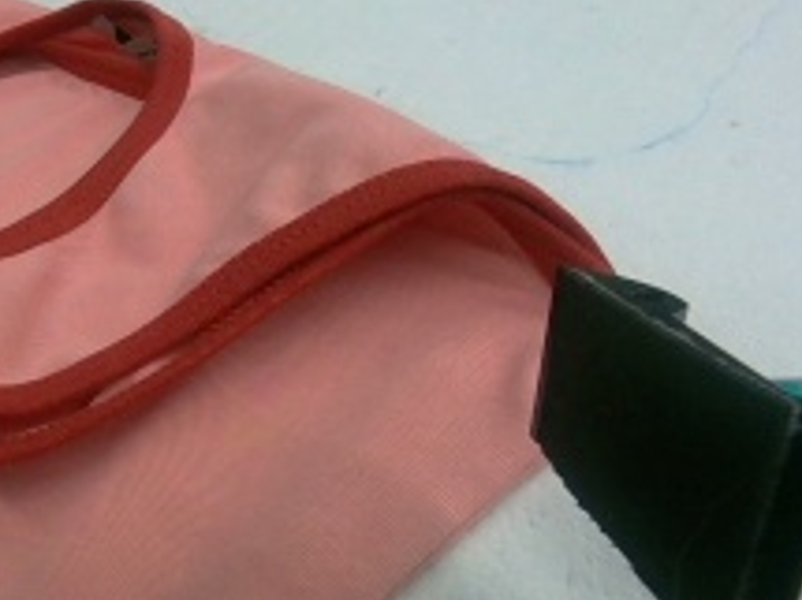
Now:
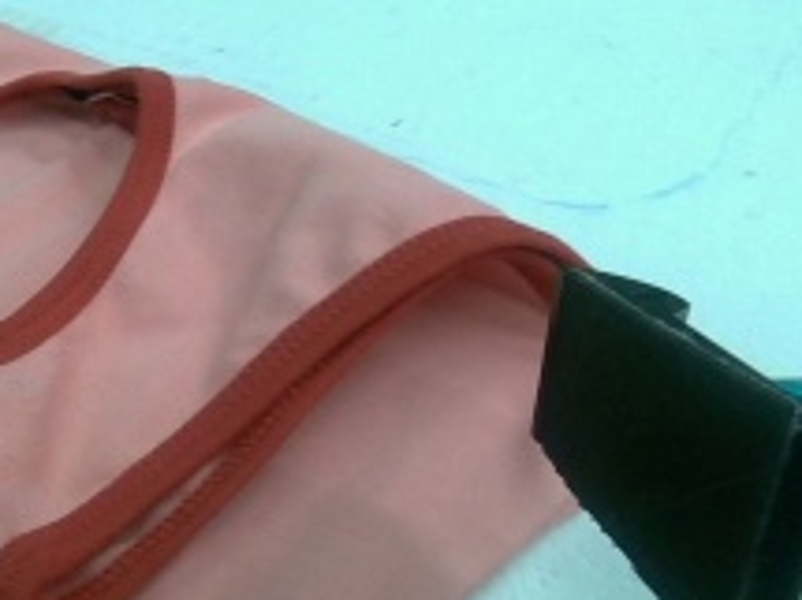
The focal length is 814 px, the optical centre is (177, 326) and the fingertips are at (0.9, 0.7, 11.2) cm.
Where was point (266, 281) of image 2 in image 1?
[246, 206]
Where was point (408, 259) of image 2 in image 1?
[377, 190]
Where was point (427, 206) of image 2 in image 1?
[405, 148]
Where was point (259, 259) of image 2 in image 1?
[247, 188]
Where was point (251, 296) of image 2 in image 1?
[231, 218]
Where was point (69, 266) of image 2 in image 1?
[76, 186]
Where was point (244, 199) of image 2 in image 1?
[243, 134]
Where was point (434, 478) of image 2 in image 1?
[413, 418]
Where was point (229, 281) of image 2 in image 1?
[216, 206]
